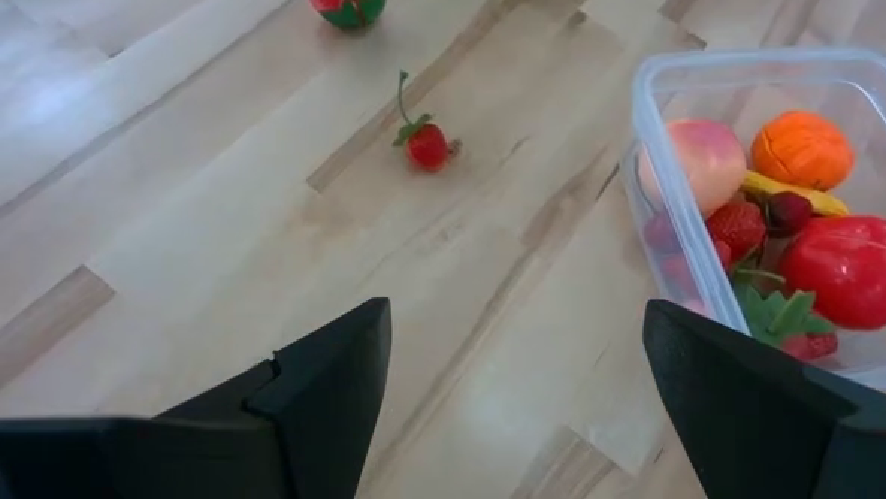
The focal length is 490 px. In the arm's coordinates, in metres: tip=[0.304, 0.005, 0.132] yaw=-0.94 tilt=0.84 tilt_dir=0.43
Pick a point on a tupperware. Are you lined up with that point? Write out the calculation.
Tupperware: at (835, 73)
Going straight down, the gripper lands at: (438, 400)
Offset right in the image ≈ 0.215 m
Offset up in the image ≈ 0.176 m
Image right, in the arm's axes = (cos(yaw), sin(yaw)) = (cos(-0.94), sin(-0.94)) = (0.590, -0.808)
Image up, in the arm's axes = (-sin(yaw), cos(yaw)) = (0.808, 0.590)
Move = offset right * image right + offset up * image up = 0.215 * (0.590, -0.808) + 0.176 * (0.808, 0.590) = (0.269, -0.070) m
Goal = tip + move = (0.304, 0.005) + (0.269, -0.070) = (0.573, -0.065) m
Distance to move = sqrt(0.269^2 + (-0.070)^2) = 0.278 m
Lined up (within 0.02 m)? 0.278 >= 0.02, so no
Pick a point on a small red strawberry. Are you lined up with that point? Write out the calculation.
Small red strawberry: at (431, 153)
Going straight down, the gripper lands at: (438, 400)
Offset right in the image ≈ -0.012 m
Offset up in the image ≈ 0.125 m
Image right, in the arm's axes = (cos(yaw), sin(yaw)) = (cos(-0.94), sin(-0.94)) = (0.590, -0.808)
Image up, in the arm's axes = (-sin(yaw), cos(yaw)) = (0.808, 0.590)
Move = offset right * image right + offset up * image up = -0.012 * (0.590, -0.808) + 0.125 * (0.808, 0.590) = (0.094, 0.083) m
Goal = tip + move = (0.304, 0.005) + (0.094, 0.083) = (0.398, 0.088) m
Distance to move = sqrt(0.094^2 + 0.083^2) = 0.125 m
Lined up (within 0.02 m)? 0.125 >= 0.02, so no
